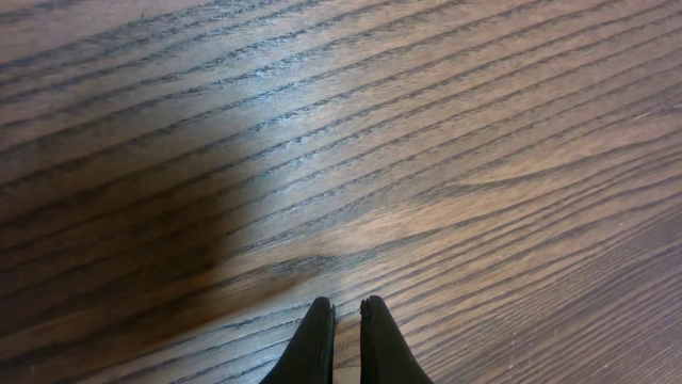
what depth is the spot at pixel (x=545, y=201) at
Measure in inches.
~5.8 inches
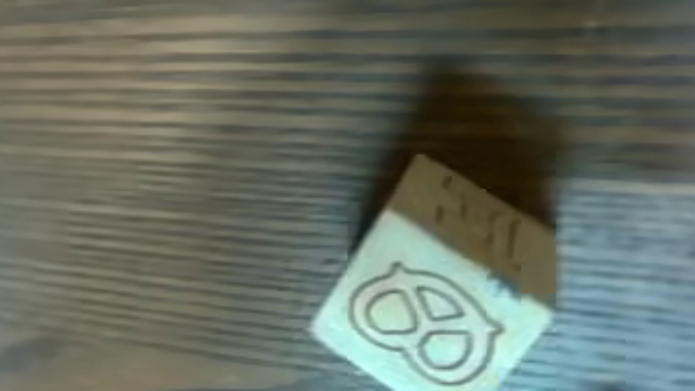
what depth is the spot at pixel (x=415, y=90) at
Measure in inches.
~5.3 inches
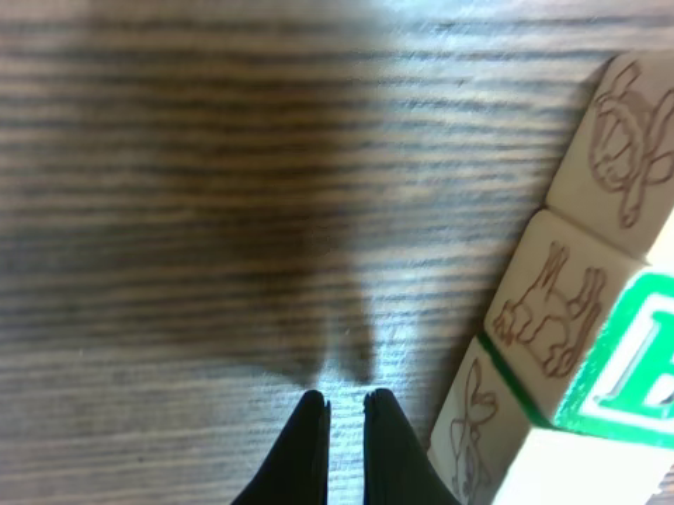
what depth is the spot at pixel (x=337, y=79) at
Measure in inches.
~3.2 inches
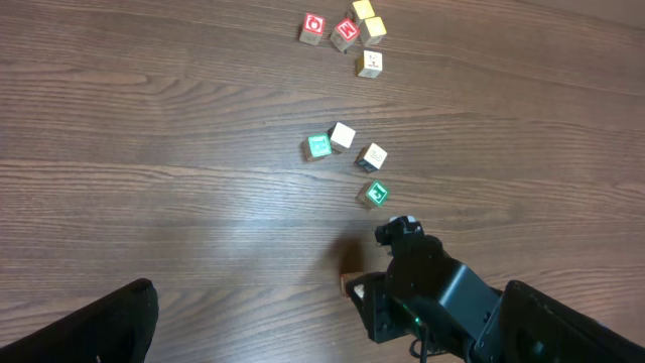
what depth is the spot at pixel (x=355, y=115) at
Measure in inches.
~20.5 inches
